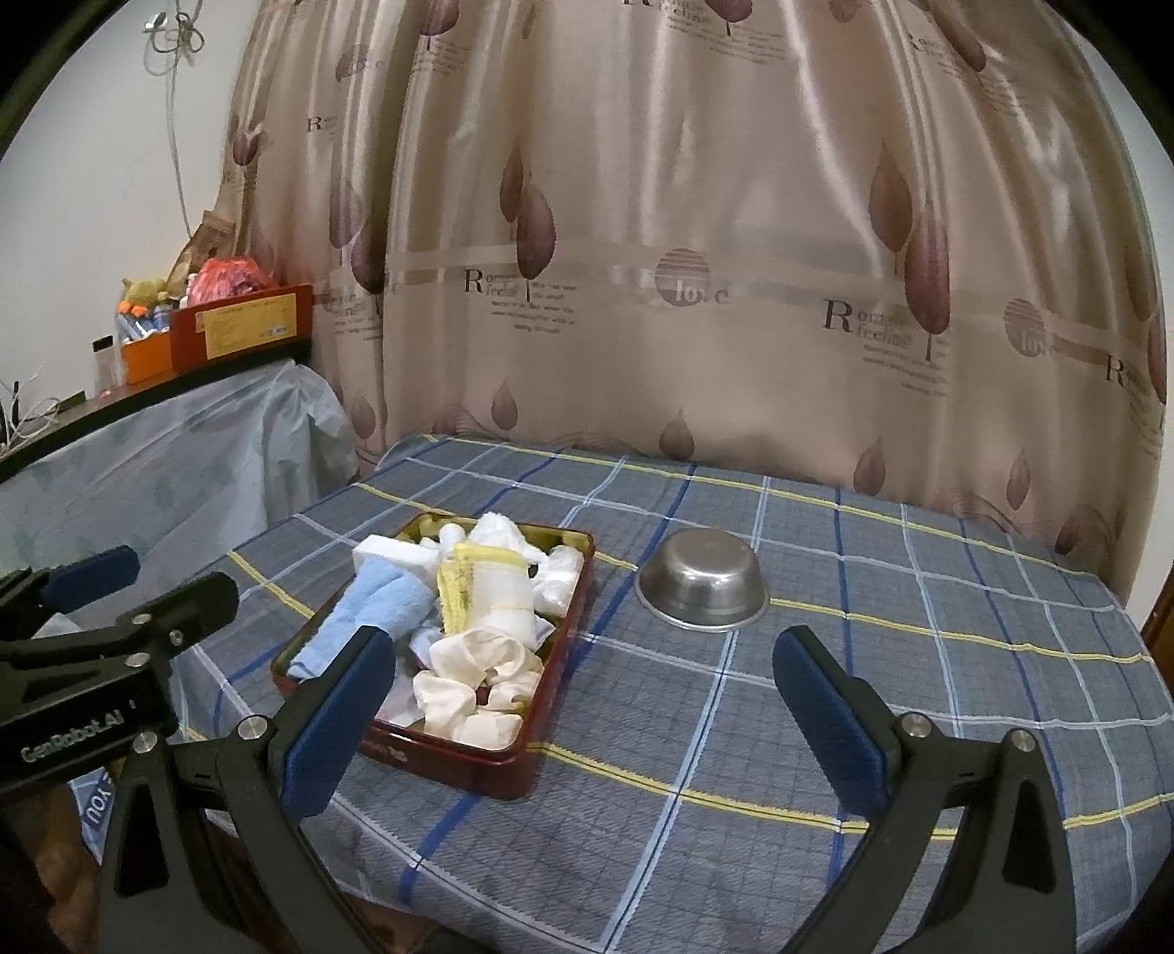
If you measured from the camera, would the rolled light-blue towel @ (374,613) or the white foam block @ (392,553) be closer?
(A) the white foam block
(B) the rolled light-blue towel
(B)
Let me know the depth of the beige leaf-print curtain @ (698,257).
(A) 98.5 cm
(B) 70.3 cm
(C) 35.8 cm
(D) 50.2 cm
(D)
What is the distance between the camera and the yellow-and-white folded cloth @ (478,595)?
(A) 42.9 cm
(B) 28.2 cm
(B)
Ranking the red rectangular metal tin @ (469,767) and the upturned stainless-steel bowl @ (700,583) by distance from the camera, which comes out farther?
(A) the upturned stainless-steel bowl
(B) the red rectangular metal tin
(A)
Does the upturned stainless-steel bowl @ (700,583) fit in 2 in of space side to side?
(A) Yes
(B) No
(B)
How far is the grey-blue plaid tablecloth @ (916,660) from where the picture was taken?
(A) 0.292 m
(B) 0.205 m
(A)
